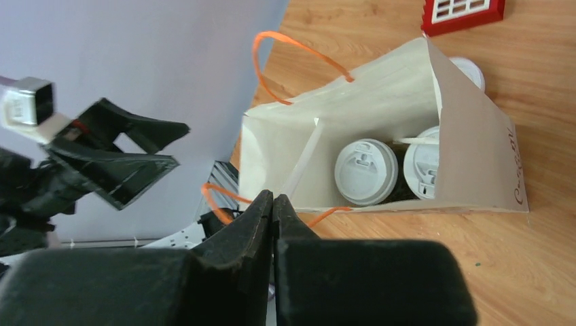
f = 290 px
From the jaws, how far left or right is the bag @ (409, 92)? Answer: Right 12.1 centimeters.
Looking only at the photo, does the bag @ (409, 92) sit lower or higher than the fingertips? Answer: Higher.
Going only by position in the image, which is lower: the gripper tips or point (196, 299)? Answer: Point (196, 299).
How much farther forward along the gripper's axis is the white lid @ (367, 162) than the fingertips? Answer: 15.8 centimeters.
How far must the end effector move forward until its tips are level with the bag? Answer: 14.1 centimeters.
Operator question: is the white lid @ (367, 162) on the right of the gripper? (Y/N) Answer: Y.
